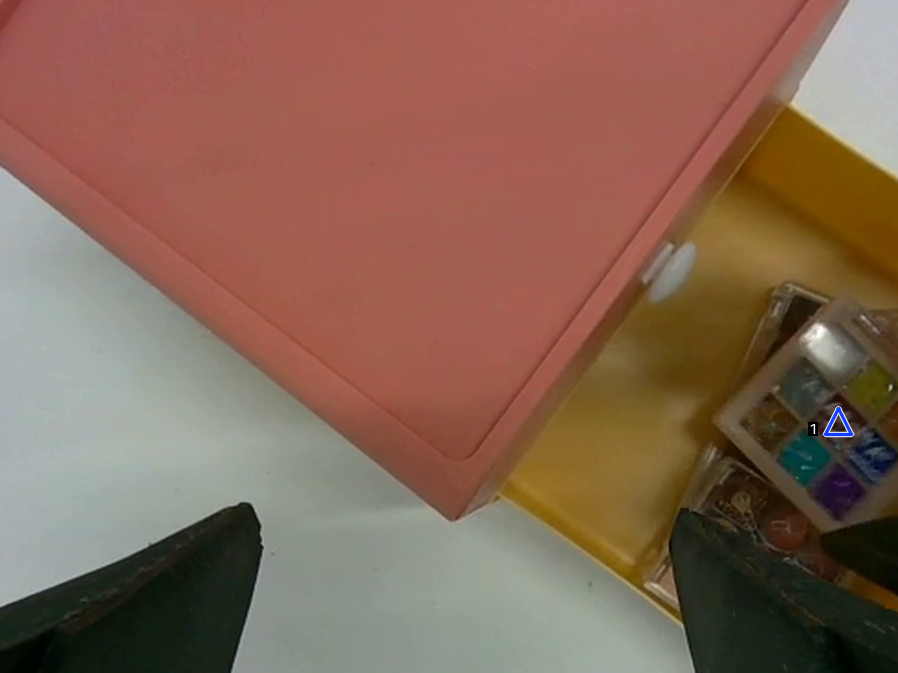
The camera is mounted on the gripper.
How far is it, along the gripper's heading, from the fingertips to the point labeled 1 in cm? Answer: 10.3 centimeters
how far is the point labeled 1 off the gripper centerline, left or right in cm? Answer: right by 14.3 centimeters
